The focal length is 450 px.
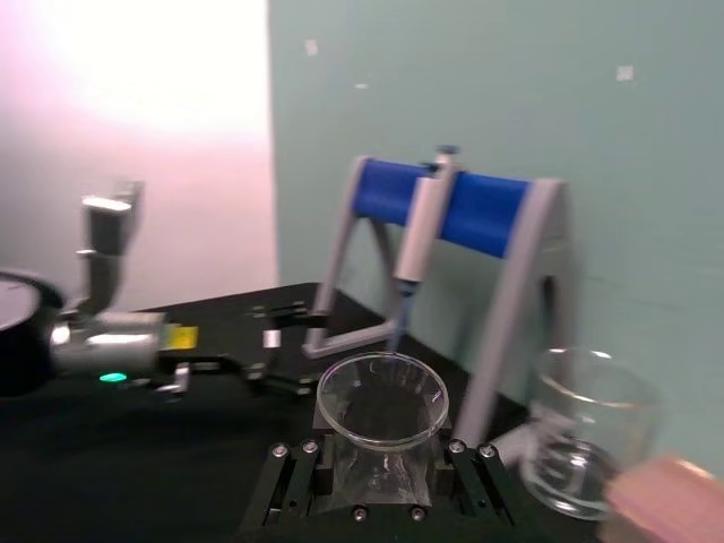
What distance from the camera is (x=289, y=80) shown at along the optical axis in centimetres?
94.0

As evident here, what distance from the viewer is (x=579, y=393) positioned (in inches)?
16.23

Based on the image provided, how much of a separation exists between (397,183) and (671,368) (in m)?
0.319

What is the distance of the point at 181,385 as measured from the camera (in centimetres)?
35.7

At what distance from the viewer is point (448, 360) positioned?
0.626 meters

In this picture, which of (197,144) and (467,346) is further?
(197,144)

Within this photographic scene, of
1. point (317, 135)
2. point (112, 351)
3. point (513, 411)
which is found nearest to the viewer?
point (112, 351)

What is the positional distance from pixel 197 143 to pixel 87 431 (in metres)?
0.707

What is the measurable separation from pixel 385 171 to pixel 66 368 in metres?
0.377

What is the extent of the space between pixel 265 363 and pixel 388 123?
1.440 ft

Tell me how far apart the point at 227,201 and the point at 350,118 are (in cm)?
43.5

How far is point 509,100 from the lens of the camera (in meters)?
0.480

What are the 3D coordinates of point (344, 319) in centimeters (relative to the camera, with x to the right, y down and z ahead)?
(-2.5, 8.0, 75.0)

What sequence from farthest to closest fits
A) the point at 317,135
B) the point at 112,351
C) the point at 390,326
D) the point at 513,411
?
the point at 317,135 > the point at 390,326 > the point at 513,411 > the point at 112,351

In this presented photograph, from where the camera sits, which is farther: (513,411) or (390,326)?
(390,326)

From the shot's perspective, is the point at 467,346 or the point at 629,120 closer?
the point at 629,120

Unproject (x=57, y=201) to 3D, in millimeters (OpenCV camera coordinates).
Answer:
(-619, -143, 904)

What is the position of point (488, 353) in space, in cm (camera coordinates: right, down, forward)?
(11.0, 7.0, 38.0)

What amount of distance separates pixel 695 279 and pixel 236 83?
941mm

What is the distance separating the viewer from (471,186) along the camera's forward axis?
16.59 inches

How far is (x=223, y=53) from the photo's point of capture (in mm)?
961

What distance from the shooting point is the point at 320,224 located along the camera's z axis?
919mm

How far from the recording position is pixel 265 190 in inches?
43.13
